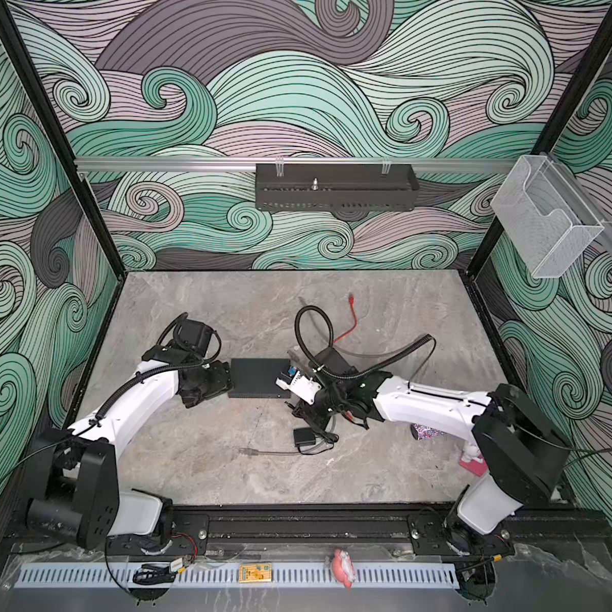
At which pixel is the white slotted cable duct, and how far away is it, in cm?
(31, 575), 70.7 cm
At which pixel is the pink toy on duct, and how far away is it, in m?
(343, 567), 0.668 m
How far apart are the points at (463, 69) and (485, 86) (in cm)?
7.2
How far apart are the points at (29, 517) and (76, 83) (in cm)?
87.3
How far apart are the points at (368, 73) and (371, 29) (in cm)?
8.2
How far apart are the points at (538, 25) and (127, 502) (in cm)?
117.2
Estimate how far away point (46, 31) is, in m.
0.770
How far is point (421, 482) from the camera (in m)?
0.824
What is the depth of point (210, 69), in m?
0.831
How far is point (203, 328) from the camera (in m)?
0.728
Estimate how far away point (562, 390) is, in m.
0.904
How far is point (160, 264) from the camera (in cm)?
128.4
